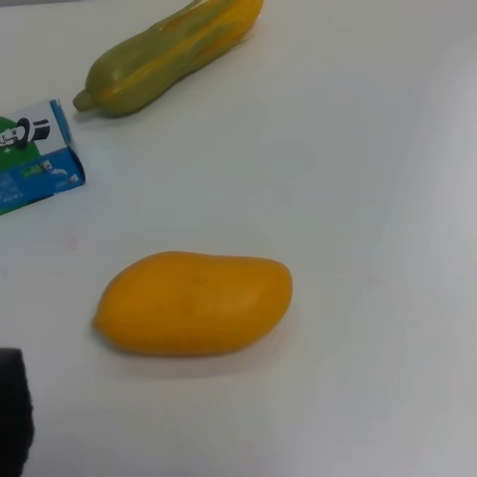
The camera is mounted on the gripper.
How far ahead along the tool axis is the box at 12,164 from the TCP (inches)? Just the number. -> 13.0
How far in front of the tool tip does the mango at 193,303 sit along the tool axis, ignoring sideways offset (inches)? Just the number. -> 8.3
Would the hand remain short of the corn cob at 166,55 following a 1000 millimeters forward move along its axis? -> No
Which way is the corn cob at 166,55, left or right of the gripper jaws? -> left
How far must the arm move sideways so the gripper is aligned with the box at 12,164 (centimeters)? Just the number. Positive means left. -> 19.0
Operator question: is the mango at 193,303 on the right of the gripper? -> No
